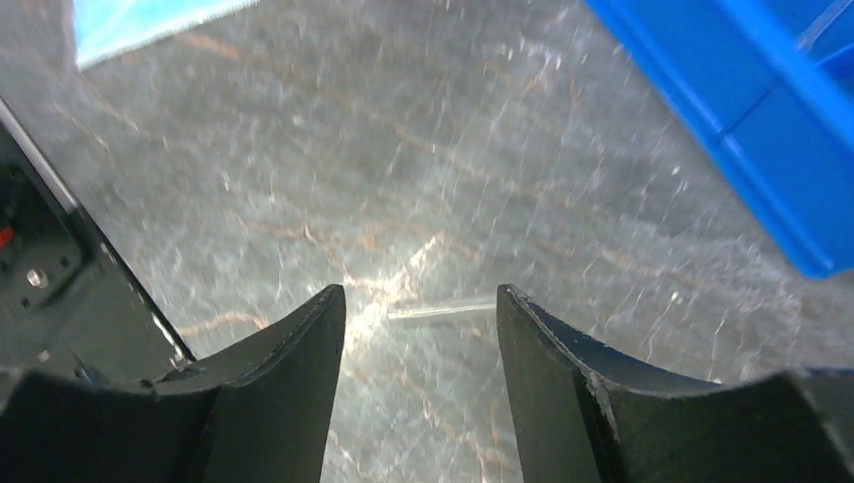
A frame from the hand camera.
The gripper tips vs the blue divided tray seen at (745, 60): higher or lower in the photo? lower
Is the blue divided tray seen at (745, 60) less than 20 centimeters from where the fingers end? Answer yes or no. yes
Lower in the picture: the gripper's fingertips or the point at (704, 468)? the point at (704, 468)
